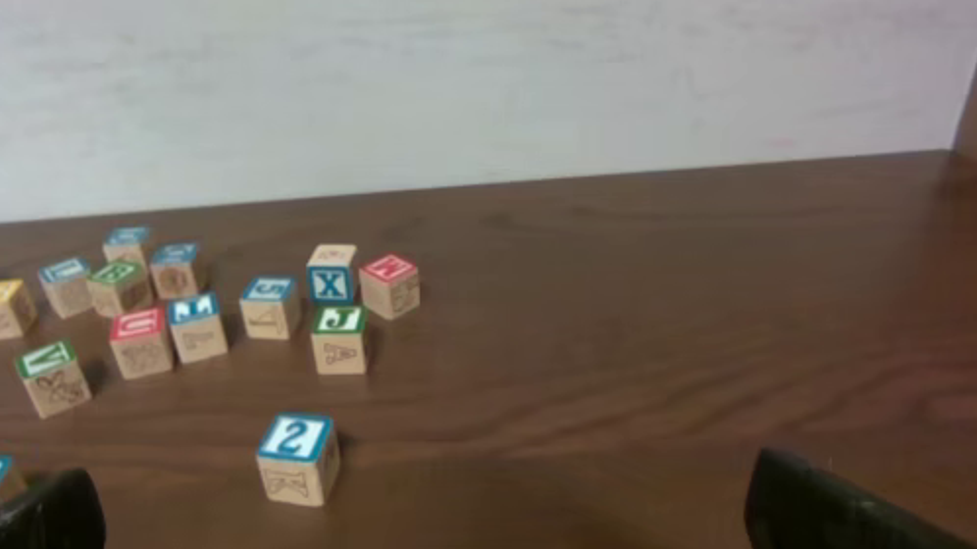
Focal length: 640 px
**In the left-right direction, how far is the cube @ (x=51, y=375) from the fingers? Roughly is fine. Say it as you would aloud.**
left: two hundred five millimetres

**Determine the left-right offset of the red-printed block @ (x=138, y=322) from the fingertips. Roughly is fine. Say it as you would aloud.**
left: one hundred seventy millimetres

**Distance from the jaw tips to the cube @ (x=51, y=375) along the approach axis? Roughly is fine. Say it as you would aloud.**
two hundred thirty-three millimetres

